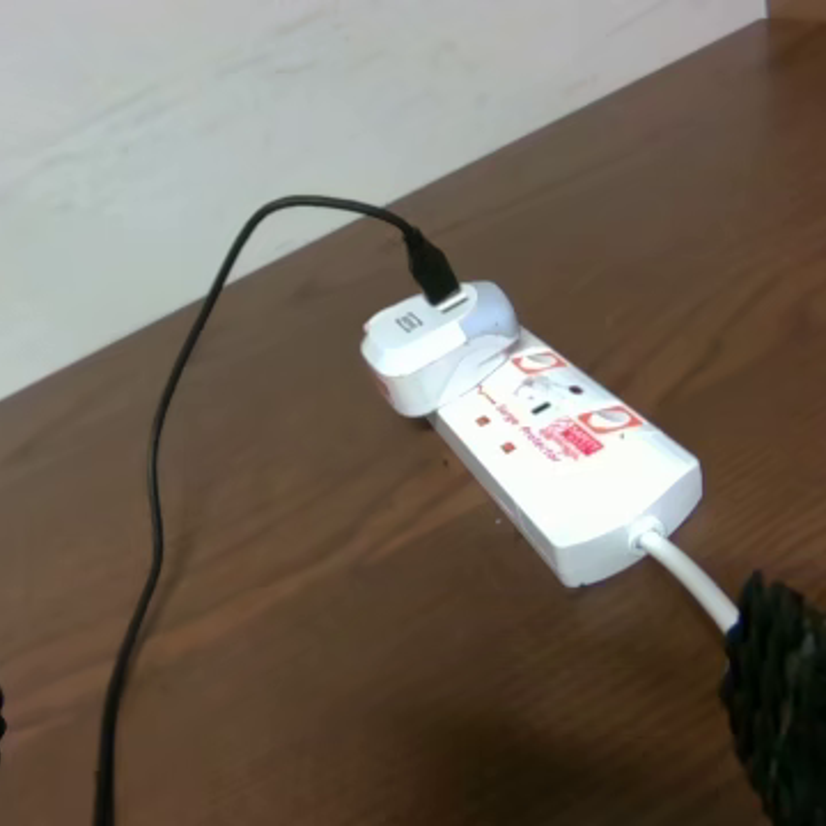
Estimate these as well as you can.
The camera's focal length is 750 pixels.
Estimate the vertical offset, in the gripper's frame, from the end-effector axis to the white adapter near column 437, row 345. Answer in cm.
Move 3.7 centimeters down.
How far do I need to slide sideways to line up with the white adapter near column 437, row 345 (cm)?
About 3.9 centimeters right.
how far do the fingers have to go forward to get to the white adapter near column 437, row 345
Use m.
0.231 meters in the pointing direction.
